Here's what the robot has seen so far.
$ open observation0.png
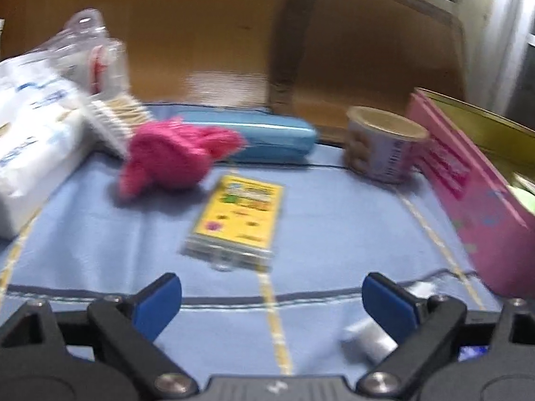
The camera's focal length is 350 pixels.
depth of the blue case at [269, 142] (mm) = 320
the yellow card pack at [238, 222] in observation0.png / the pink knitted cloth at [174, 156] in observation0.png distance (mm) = 66
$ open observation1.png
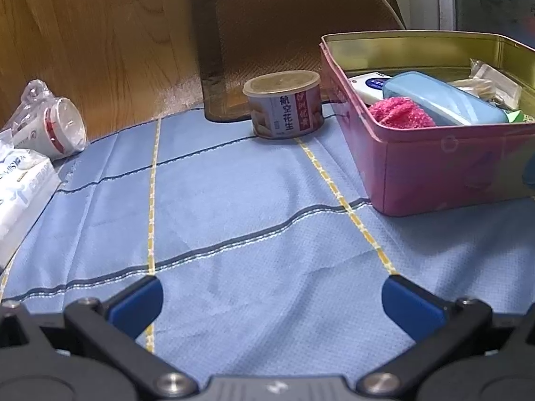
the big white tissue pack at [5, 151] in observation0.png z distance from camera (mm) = 176
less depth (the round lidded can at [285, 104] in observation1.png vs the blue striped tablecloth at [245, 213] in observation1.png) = blue striped tablecloth
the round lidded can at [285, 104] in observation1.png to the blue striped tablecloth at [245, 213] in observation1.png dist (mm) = 134
